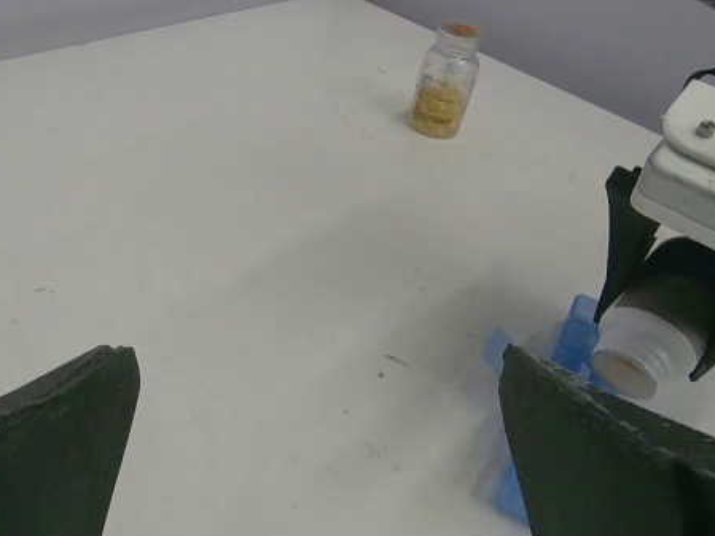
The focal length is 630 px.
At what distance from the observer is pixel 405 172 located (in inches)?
21.17

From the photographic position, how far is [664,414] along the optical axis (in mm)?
384

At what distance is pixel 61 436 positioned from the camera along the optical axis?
0.103 meters

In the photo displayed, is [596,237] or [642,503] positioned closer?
[642,503]

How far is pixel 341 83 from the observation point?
2.131ft

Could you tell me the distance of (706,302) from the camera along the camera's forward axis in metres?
0.322

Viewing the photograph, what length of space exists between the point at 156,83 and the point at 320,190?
21.3cm

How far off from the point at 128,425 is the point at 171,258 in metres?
0.275

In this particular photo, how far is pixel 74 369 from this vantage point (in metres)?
0.119

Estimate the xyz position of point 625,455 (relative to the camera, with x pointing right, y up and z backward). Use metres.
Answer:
(0.038, -0.027, -0.090)

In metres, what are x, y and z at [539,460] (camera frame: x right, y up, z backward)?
(0.036, -0.038, -0.124)

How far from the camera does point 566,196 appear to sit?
1.827 ft

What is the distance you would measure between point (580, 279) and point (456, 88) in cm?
21.1

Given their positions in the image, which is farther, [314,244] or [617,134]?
[617,134]

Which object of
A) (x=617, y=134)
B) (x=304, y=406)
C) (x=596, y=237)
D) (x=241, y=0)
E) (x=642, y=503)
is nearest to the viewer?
(x=642, y=503)

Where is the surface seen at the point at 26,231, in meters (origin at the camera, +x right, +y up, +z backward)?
(-0.218, 0.024, -0.395)

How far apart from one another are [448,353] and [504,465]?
78 millimetres

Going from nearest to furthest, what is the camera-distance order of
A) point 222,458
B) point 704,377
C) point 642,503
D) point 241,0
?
point 642,503
point 222,458
point 704,377
point 241,0

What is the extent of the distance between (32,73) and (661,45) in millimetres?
644

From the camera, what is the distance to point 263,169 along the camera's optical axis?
502 millimetres

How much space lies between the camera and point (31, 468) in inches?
3.66

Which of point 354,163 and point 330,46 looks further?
point 330,46

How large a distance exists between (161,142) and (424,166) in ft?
0.735
